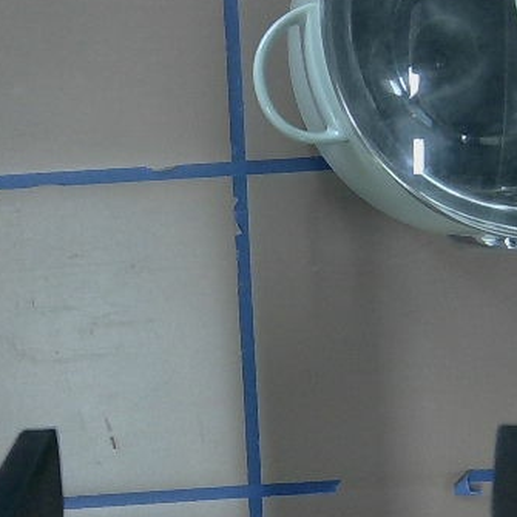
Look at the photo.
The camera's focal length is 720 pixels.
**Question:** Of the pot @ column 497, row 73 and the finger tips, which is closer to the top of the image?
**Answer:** the pot @ column 497, row 73

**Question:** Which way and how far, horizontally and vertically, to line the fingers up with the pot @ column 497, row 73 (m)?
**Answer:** right by 0.15 m, up by 0.10 m

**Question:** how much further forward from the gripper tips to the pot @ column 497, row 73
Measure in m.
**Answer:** about 0.31 m

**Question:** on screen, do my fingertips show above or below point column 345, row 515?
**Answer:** above

